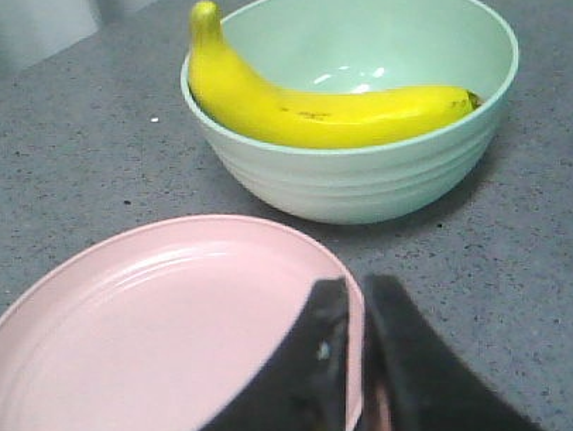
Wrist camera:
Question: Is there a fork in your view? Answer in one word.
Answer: No

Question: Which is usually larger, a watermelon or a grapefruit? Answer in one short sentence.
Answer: A watermelon is usually larger than a grapefruit.

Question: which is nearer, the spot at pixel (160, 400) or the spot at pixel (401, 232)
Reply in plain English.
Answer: In this photo, of the spot at pixel (160, 400) and the spot at pixel (401, 232), the one closer to the camera is the spot at pixel (160, 400).

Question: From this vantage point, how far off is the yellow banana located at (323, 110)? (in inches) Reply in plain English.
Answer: The yellow banana located at (323, 110) is at a depth of 16.1 inches.

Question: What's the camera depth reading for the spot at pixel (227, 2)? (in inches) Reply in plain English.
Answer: As far as I can tell, the spot at pixel (227, 2) is 26.5 inches from the camera.

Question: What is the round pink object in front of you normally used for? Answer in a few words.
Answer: Serving or holding food

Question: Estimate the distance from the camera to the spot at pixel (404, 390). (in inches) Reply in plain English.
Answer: The spot at pixel (404, 390) has a depth from the camera of 3.1 inches.

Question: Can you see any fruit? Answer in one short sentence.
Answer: Yes, I can see a banana.

